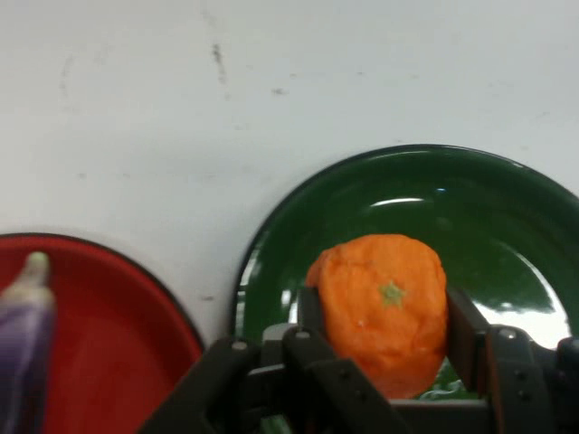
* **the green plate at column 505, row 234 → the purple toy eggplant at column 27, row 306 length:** 27.3 centimetres.
